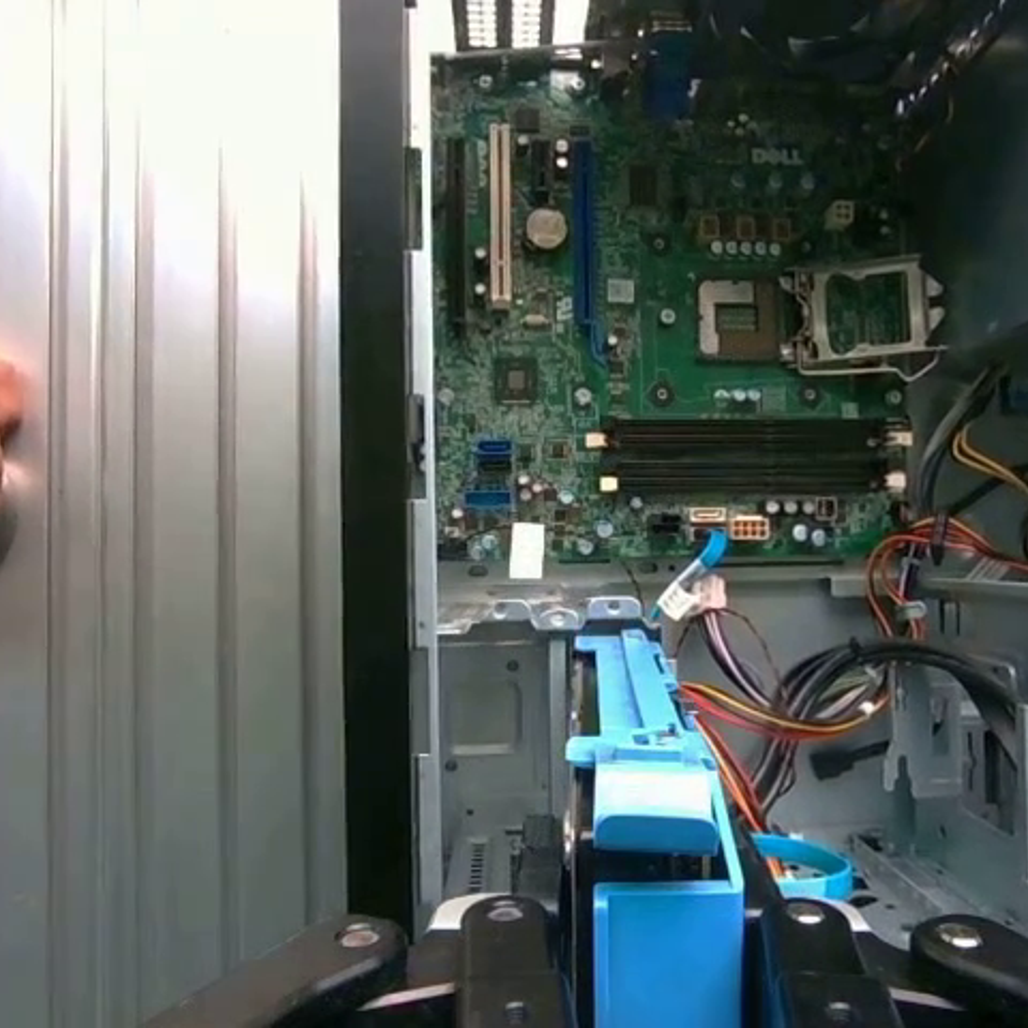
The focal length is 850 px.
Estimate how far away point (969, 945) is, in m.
0.102
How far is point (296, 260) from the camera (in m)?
0.423
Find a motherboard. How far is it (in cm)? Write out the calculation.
Position in the image: (684, 298)
Opposite edges: (684, 95), (684, 553)
Span in the image = 553 - 95 = 458 px
Actual span: about 22.9 cm
Distance = focal length * actual span / span in the image = 850 * 22.9 / 458 = 42.5 cm
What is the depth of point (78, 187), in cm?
41.4
